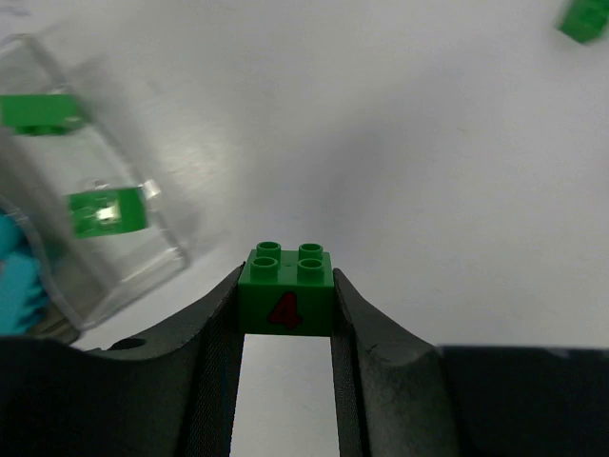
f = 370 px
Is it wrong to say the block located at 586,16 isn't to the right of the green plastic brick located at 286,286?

yes

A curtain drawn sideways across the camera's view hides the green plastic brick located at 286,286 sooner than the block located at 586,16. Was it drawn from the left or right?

left

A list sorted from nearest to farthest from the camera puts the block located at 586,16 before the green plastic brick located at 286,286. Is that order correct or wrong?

wrong

